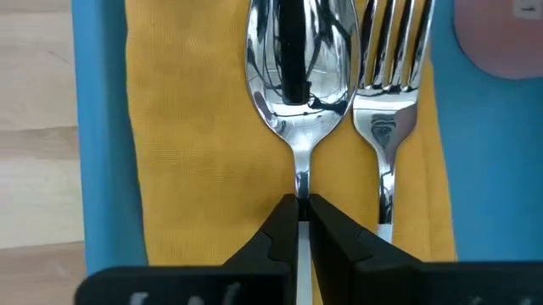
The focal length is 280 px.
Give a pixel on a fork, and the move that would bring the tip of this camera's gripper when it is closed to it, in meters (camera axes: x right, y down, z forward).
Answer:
[392, 102], offset (0.038, -0.041, 0.001)

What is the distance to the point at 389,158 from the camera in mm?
112

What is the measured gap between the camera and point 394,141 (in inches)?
4.38

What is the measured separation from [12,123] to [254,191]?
11.0cm

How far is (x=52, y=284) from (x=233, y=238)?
0.087 m

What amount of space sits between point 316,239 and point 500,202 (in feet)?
0.337

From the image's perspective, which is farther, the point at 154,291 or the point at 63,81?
the point at 63,81

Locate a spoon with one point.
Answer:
[299,68]

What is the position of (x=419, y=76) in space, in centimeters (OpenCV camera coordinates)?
(5.8, -3.2, 10.9)

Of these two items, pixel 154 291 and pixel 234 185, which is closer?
pixel 154 291

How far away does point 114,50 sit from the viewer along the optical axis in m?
0.112

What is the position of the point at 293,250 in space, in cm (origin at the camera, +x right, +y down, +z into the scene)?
(0.5, 2.3, 6.6)

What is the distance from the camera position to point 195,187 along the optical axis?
4.36 inches

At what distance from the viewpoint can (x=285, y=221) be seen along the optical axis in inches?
3.14

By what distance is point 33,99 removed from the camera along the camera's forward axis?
4.70 inches

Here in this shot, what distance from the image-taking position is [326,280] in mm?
78

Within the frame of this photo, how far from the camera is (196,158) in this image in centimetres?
11.0

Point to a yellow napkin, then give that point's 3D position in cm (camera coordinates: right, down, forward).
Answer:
(196, 144), at (-3.1, -0.4, 11.0)

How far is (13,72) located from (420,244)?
0.629ft
